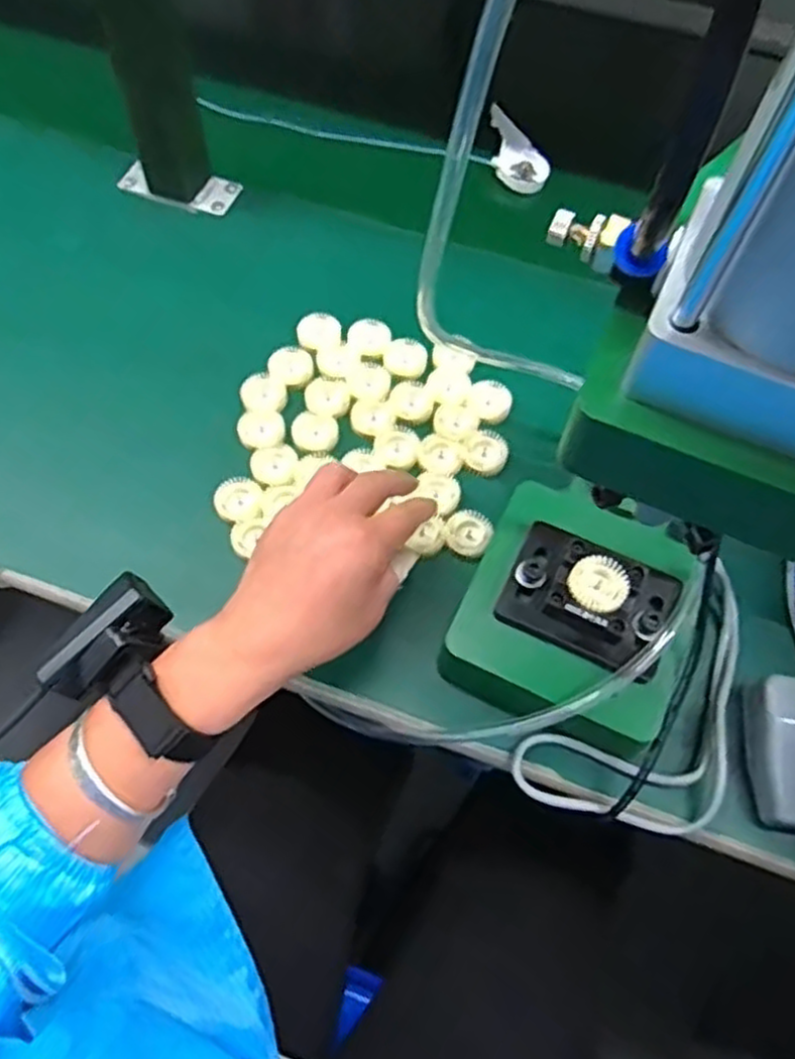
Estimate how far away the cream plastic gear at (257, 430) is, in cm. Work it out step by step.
Edge pixels: (236, 430), (285, 430)
True size ≈ 3.4 cm
Apparent size = 285 - 236 = 49 px
Focal length ≈ 750 px
Depth = focal length * true size / apparent size = 750 * 3.4 / 49 = 52.0 cm
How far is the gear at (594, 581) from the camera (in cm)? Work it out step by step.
Edge pixels: (565, 584), (631, 584)
True size ≈ 3.6 cm
Apparent size = 631 - 565 = 66 px
Depth = focal length * true size / apparent size = 750 * 3.6 / 66 = 40.9 cm
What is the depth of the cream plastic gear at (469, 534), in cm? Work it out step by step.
Edge pixels: (468, 509), (468, 559)
True size ≈ 3.3 cm
Apparent size = 559 - 509 = 50 px
Depth = focal length * true size / apparent size = 750 * 3.3 / 50 = 49.5 cm
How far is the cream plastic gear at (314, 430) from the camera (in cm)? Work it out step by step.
Edge pixels: (290, 432), (339, 432)
True size ≈ 3.4 cm
Apparent size = 339 - 290 = 49 px
Depth = focal length * true size / apparent size = 750 * 3.4 / 49 = 52.0 cm
